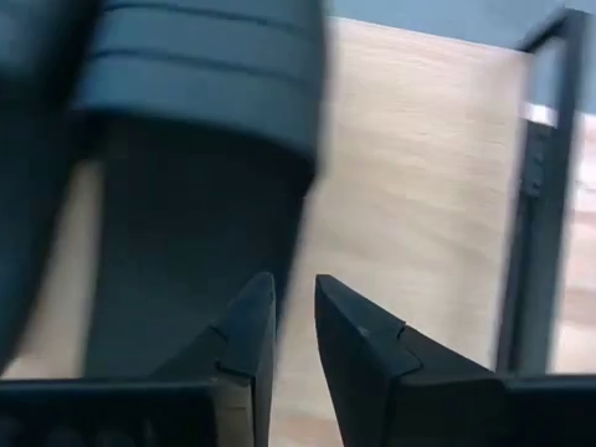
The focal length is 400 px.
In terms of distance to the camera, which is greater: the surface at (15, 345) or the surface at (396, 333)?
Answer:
The surface at (15, 345).
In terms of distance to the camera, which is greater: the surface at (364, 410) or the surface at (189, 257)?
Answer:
The surface at (189, 257).
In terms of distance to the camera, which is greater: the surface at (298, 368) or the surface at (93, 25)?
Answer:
The surface at (298, 368).
